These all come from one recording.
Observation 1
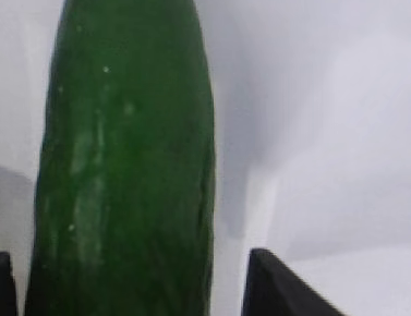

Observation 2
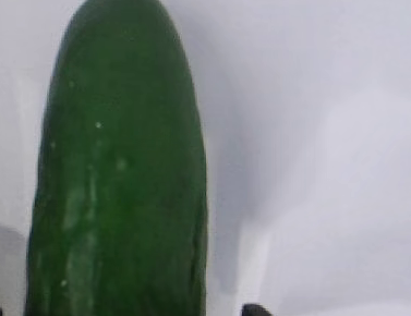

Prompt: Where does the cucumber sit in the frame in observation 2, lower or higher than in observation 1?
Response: Lower.

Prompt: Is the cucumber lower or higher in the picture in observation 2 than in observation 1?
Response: Lower.

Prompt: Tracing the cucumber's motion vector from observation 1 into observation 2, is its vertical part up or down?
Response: Down.

